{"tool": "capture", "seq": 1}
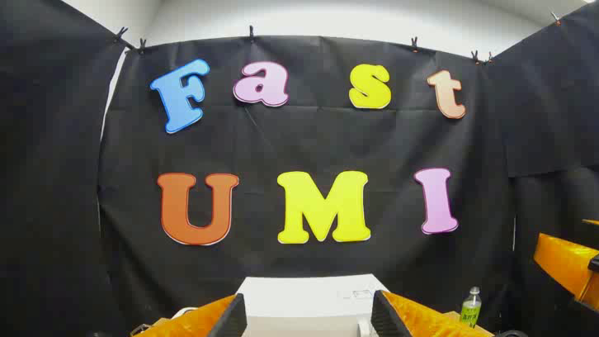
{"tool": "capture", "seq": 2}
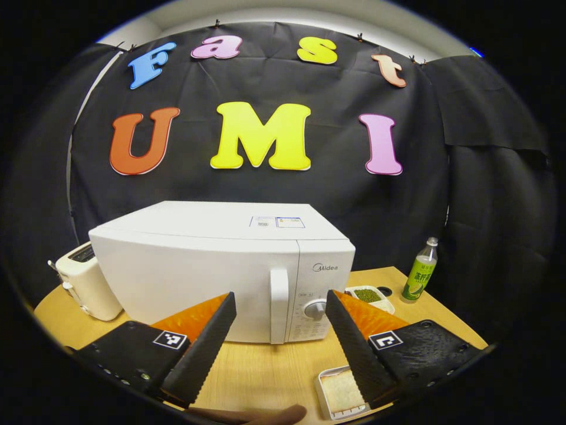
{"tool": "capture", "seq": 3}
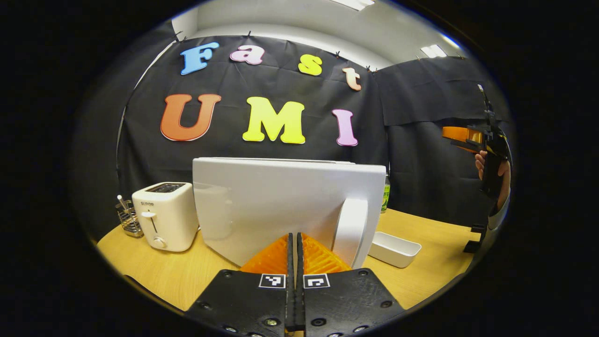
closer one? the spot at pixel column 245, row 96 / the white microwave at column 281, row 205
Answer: The white microwave at column 281, row 205.
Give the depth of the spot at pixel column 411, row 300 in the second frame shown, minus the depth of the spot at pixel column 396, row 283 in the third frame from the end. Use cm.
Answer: -50.6 cm.
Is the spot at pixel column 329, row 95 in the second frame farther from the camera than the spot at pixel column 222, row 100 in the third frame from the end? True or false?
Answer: False.
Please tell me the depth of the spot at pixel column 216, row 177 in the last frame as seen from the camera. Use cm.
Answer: 19.2 cm.
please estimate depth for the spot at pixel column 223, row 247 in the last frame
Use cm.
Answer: 21.5 cm.
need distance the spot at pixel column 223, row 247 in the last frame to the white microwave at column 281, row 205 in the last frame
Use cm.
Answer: 17.6 cm.
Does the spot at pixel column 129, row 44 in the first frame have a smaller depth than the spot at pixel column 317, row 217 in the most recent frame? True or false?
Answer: False.
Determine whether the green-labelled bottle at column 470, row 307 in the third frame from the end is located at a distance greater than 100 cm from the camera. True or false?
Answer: False.
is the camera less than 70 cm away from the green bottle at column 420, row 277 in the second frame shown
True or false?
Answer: True.
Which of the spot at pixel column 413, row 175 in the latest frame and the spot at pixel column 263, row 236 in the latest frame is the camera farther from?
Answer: The spot at pixel column 413, row 175 in the latest frame.
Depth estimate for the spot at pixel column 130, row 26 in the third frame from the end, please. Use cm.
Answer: 91.3 cm.
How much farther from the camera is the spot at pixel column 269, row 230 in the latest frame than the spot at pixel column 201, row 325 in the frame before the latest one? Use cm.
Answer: 7.6 cm.
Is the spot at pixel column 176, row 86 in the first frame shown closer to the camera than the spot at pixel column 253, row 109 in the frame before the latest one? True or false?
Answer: False.
